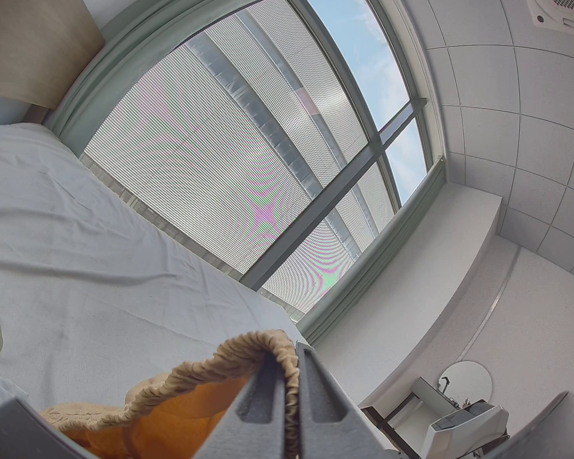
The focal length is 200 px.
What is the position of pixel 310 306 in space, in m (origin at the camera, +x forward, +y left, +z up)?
(1.874, -0.233, -0.756)

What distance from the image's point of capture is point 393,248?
2.030 m

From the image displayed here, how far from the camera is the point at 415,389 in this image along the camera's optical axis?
4.647 feet

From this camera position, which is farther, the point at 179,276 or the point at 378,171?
the point at 378,171

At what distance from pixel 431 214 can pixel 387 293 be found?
3.874ft

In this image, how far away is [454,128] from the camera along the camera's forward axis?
5.483 ft

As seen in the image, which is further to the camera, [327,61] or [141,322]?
[327,61]

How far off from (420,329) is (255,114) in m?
2.200

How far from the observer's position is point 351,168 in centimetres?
160.3

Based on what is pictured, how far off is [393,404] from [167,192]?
9.939ft

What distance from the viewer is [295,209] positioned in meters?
1.546

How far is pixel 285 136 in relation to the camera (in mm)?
1292

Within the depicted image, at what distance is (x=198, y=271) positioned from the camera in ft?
3.025

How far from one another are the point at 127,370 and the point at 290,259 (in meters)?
1.339

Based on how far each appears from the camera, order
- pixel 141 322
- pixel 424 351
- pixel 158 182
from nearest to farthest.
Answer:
pixel 141 322 → pixel 158 182 → pixel 424 351

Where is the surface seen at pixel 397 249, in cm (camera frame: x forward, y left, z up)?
(209.3, -126.5, -22.0)

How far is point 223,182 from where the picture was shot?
118.6 centimetres

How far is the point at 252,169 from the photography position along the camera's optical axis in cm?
125.4

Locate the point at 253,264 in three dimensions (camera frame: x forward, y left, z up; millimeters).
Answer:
(1507, 257, -268)

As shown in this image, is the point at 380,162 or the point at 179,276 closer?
the point at 179,276

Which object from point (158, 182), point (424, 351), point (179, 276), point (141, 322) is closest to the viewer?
point (141, 322)

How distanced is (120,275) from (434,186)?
2.923 m

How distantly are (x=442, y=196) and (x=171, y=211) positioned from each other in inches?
116.52
